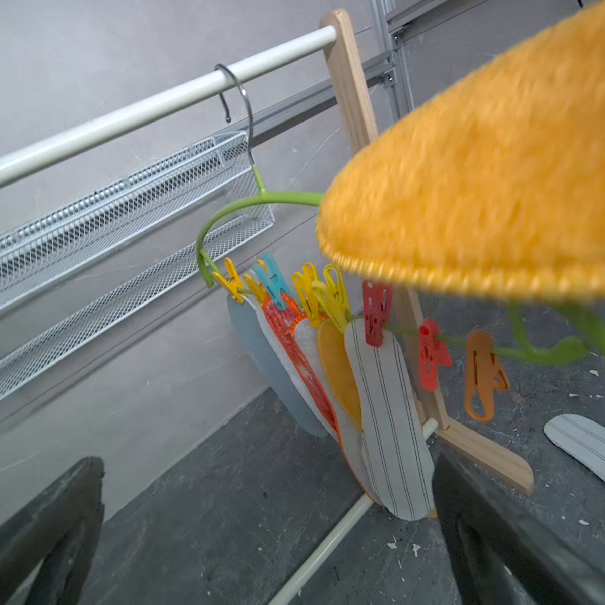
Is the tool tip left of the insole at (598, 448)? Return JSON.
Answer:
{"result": true}
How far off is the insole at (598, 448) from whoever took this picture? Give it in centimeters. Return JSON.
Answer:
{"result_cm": 35.8}
